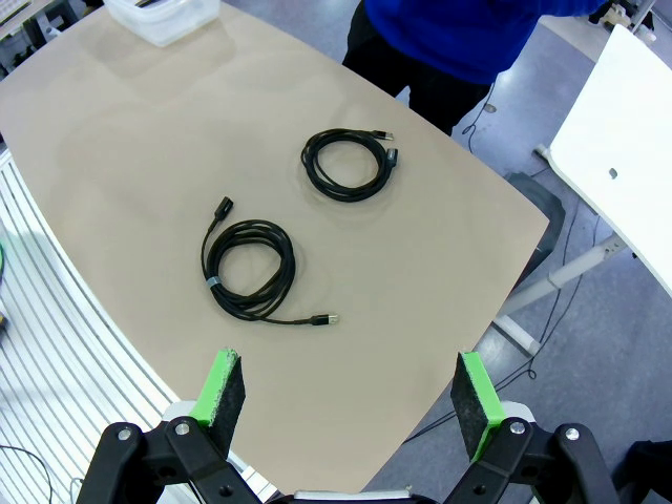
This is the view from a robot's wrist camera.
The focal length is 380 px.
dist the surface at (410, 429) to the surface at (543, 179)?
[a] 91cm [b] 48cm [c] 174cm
c
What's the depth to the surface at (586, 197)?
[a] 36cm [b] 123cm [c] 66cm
c
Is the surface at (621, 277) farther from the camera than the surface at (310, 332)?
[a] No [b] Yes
b
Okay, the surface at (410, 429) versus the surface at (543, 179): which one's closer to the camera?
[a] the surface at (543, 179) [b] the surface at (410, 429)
b
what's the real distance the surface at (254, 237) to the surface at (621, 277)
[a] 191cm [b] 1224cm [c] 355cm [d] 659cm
a
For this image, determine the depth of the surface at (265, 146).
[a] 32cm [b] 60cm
b
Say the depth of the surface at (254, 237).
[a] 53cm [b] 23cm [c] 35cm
a
